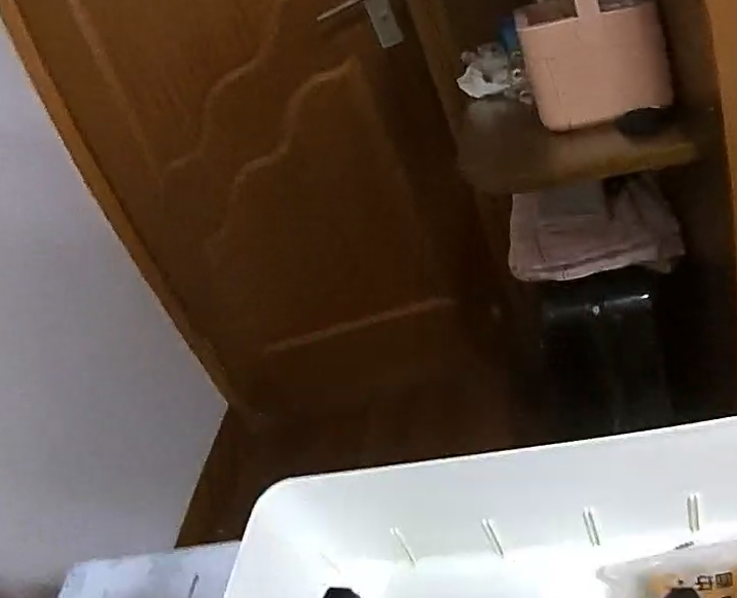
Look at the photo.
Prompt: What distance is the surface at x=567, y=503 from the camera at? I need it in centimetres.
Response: 31.1

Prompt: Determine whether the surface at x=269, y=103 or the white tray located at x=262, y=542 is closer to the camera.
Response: white tray located at x=262, y=542

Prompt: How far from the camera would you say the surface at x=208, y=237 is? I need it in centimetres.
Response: 150.0

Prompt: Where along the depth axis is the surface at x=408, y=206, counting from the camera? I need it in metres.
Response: 1.371

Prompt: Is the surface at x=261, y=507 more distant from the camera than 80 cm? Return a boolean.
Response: false

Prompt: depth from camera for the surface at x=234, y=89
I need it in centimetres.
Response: 128.3

